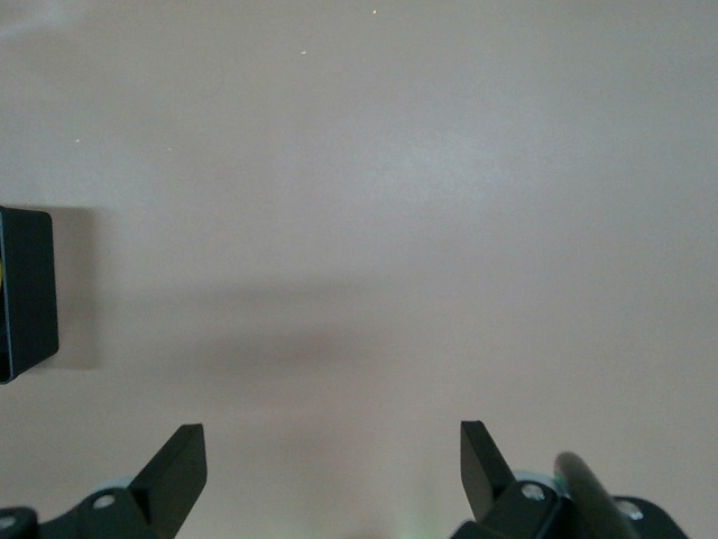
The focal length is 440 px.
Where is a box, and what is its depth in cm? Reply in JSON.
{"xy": [25, 292], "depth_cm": 58.5}
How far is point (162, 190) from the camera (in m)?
0.636
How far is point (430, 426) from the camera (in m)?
0.671
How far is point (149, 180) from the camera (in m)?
0.635
